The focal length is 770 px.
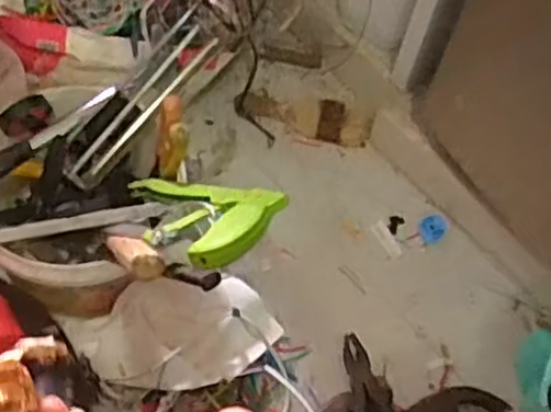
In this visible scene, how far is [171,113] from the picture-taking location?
0.779 metres

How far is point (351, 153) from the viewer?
1035 mm

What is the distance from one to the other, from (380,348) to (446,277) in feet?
0.407

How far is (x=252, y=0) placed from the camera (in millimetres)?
1010

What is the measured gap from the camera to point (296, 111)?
105.5 cm

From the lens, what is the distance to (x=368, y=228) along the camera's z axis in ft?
3.206

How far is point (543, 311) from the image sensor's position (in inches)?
36.81

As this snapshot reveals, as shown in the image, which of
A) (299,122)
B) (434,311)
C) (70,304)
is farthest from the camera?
(299,122)

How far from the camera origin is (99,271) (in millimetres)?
753

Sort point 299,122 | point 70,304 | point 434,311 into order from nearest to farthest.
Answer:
point 70,304, point 434,311, point 299,122

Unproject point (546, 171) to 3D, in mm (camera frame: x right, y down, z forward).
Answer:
(257, -31, 763)

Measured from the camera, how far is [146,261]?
2.002 ft

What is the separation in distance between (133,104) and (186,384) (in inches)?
12.19

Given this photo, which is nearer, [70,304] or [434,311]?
[70,304]

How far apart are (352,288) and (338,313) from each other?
0.121ft

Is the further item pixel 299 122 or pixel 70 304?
pixel 299 122

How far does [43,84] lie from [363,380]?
49.7 cm

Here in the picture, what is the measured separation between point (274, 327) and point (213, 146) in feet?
0.913

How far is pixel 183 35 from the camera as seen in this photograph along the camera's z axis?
84.6cm

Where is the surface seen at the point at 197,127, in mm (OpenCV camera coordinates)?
(-105, -102, 1027)

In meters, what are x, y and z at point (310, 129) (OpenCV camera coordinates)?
(0.044, -0.099, 1.047)

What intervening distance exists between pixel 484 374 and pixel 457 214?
0.202 metres
